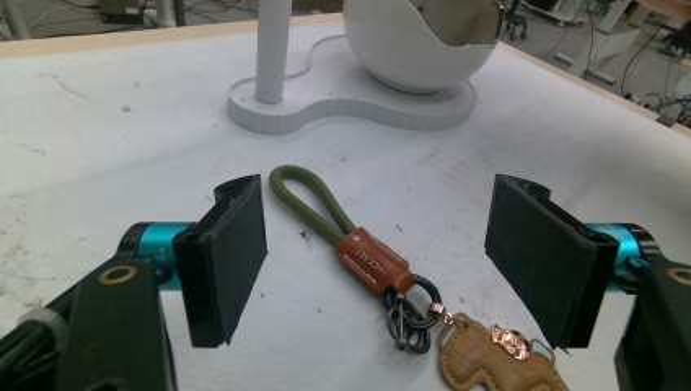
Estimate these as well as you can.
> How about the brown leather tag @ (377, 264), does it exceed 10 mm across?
Yep.
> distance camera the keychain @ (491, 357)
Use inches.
6.2 in.
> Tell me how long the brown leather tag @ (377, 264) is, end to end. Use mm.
39 mm.
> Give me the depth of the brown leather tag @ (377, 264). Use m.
0.172 m.
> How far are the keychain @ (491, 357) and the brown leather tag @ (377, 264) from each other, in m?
0.065 m.
